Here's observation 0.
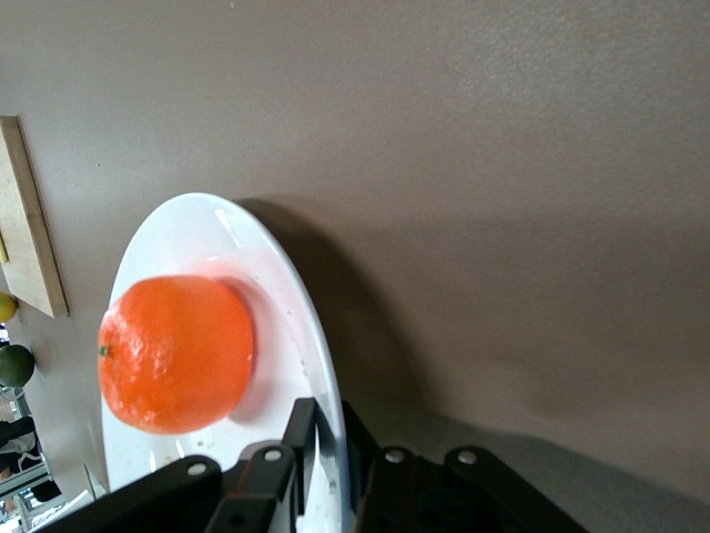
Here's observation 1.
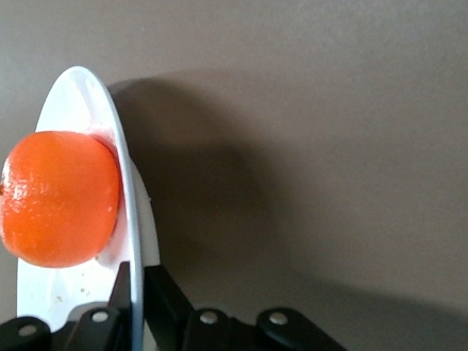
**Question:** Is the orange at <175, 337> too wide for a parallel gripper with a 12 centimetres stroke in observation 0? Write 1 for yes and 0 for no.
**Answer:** 0

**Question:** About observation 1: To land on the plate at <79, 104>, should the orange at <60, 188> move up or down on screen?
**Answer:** up

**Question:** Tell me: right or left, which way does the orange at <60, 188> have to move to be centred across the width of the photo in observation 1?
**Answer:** right

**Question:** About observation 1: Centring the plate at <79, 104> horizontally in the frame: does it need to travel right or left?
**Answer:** right

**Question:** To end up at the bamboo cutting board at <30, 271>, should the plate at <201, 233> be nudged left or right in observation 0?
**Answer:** left

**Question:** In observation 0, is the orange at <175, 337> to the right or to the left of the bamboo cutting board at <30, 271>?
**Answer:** right

